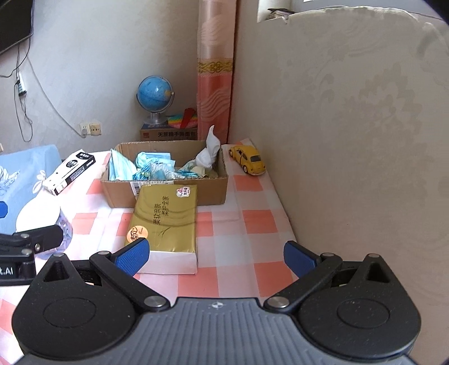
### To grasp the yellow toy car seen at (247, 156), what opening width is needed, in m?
0.053

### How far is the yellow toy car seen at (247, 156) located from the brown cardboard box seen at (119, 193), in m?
0.283

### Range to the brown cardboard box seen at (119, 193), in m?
0.344

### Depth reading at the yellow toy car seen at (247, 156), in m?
0.467

